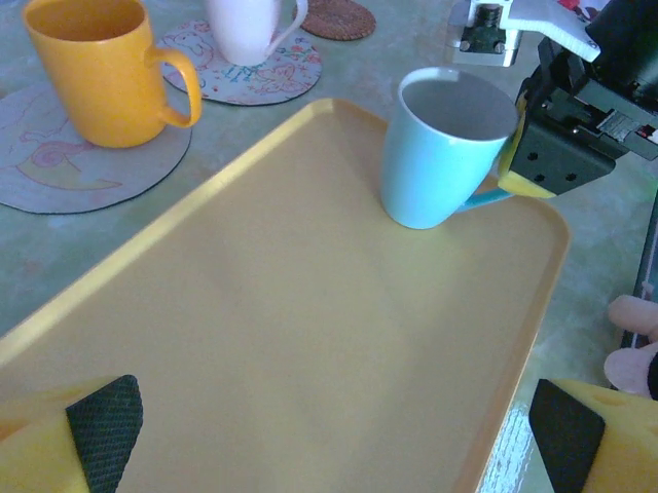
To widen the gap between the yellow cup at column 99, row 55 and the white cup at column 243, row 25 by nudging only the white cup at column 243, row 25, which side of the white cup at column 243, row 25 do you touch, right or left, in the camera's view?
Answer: left
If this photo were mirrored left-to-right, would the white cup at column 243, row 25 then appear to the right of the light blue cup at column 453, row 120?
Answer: yes
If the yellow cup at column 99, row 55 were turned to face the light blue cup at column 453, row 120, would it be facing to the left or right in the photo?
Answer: right
